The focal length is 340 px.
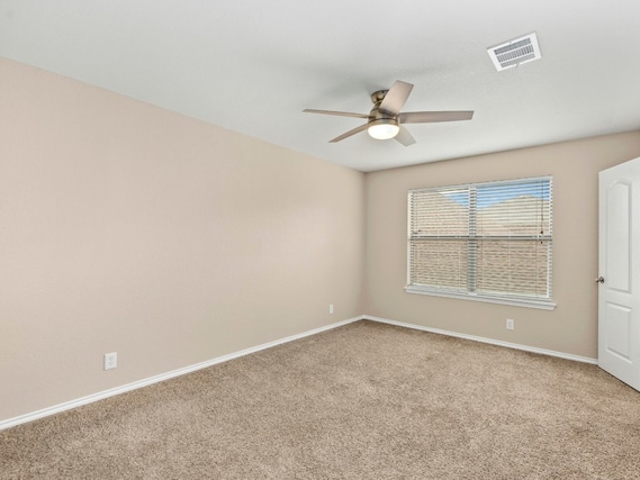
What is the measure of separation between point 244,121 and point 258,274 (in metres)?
1.65

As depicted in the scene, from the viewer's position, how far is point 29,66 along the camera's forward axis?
2359 millimetres

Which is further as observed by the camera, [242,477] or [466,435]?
[466,435]

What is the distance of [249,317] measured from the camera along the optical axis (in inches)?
151

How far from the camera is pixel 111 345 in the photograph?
277cm

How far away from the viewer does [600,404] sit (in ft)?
8.55

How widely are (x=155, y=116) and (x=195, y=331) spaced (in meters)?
2.01

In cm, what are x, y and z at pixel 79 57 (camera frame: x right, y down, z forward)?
(-157, -119, 225)

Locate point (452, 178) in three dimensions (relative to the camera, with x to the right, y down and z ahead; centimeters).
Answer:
(180, -84, 454)

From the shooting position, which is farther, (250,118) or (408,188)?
(408,188)

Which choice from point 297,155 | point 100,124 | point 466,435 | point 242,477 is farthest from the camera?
point 297,155

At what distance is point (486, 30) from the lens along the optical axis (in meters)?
1.83

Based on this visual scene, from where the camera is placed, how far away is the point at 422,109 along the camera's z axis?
2.87m

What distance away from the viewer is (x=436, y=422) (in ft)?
7.73

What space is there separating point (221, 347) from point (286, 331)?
0.93m

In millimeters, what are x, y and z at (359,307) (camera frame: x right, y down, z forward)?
(631, 1076, 5400)

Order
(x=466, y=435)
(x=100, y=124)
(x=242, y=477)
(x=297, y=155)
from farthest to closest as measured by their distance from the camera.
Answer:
(x=297, y=155)
(x=100, y=124)
(x=466, y=435)
(x=242, y=477)

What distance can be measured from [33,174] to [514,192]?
4.69 m

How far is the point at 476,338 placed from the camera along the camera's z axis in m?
4.29

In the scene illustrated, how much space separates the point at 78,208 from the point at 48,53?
1.03m

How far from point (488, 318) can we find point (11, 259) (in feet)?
15.3

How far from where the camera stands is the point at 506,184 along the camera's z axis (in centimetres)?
414

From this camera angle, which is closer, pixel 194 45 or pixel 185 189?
pixel 194 45
